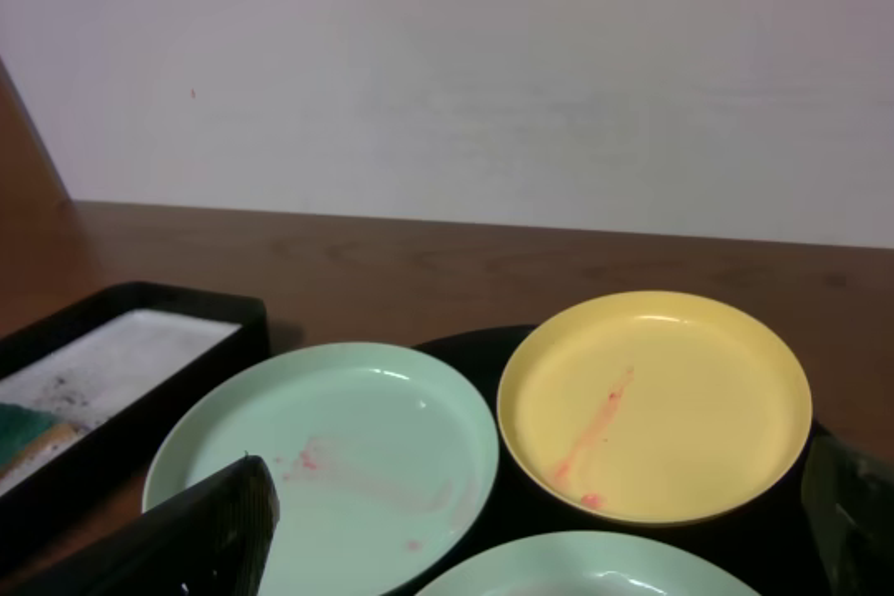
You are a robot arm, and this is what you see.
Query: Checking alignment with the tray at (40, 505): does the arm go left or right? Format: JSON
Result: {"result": "left"}
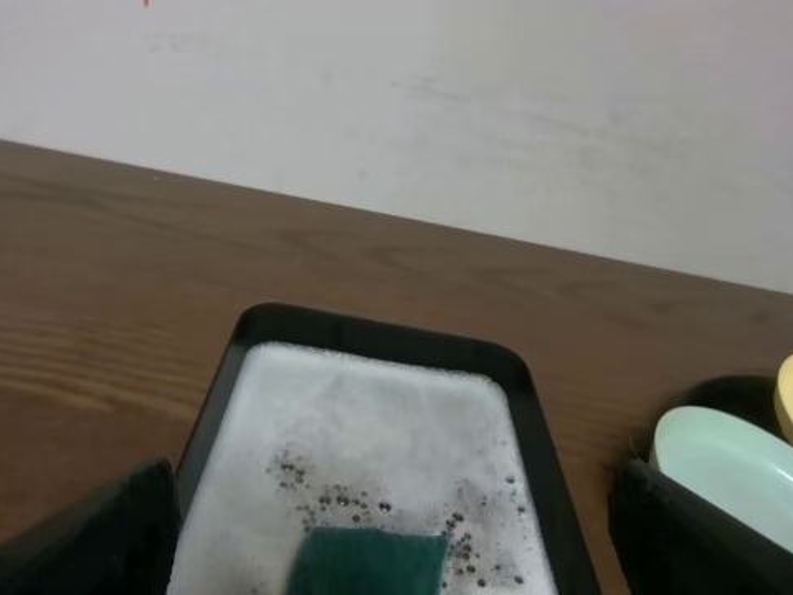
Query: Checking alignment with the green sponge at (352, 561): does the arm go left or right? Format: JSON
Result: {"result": "left"}
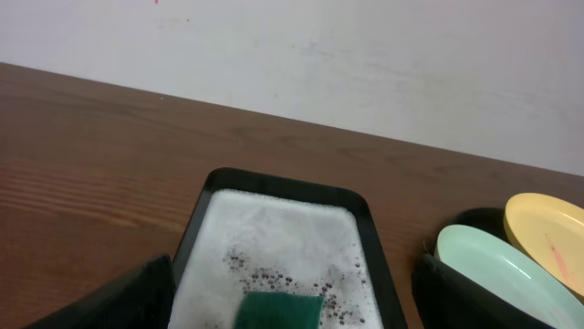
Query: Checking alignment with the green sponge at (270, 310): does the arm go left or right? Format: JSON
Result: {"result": "left"}
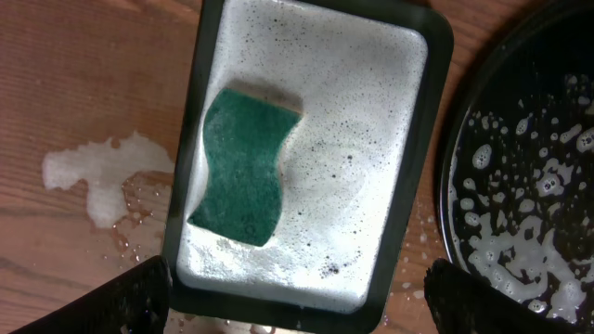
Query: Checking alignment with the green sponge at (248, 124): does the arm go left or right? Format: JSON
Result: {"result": "left"}
